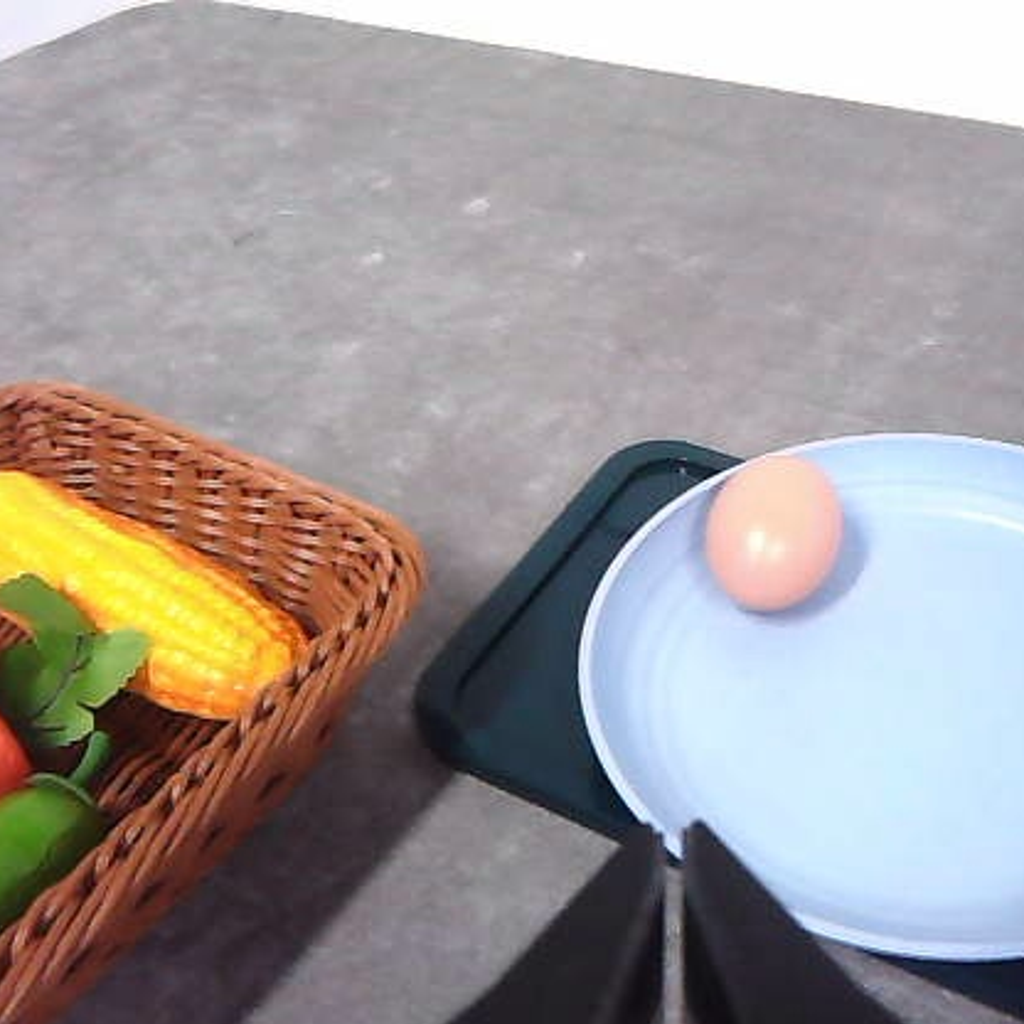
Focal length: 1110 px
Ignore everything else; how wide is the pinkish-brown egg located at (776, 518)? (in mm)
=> 42 mm.
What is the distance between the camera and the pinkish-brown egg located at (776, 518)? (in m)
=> 0.346 m.
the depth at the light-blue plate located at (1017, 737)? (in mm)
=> 327 mm.
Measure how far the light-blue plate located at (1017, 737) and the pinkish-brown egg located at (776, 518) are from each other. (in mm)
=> 97 mm.
